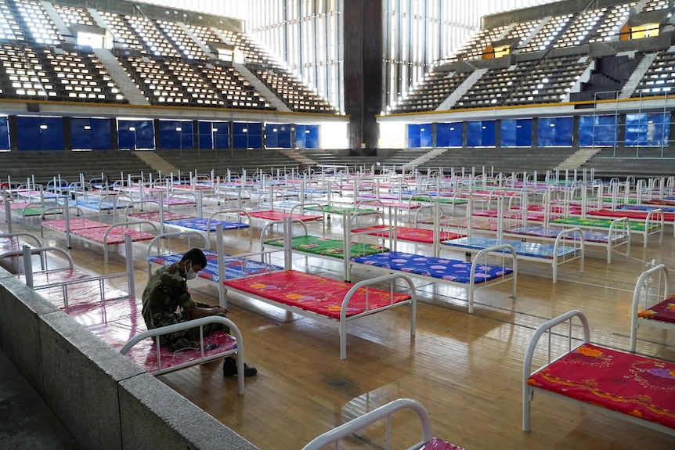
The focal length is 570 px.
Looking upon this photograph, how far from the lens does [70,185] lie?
19141mm

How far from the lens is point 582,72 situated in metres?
27.2

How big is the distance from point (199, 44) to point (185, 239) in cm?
2819

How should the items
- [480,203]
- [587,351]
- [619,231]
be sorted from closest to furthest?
[587,351] < [619,231] < [480,203]

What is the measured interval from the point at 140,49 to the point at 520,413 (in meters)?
31.9

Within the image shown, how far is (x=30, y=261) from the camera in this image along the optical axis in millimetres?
4840

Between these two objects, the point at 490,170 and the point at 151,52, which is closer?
the point at 490,170

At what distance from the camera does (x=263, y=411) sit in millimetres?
3773

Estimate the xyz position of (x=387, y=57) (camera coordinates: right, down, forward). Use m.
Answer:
(2.88, -9.72, 32.84)

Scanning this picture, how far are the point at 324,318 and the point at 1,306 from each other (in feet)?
8.54

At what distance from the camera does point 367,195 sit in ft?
53.5

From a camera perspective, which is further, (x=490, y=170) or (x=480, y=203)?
(x=490, y=170)

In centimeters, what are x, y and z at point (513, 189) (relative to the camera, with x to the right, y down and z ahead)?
(502, -101, 1619)

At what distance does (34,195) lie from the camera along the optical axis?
14828 millimetres

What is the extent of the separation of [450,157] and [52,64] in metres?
19.5

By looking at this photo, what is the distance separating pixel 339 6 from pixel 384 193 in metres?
19.6

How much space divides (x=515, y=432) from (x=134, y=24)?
36395 mm

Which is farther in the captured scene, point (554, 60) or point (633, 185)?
point (554, 60)

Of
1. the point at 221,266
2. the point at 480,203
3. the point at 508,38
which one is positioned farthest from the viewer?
the point at 508,38

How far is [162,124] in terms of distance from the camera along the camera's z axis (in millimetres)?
27891

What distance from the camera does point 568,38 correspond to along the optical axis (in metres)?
32.6

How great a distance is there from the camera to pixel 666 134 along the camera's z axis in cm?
2292

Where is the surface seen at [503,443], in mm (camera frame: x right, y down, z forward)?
(973, 1278, 3312)
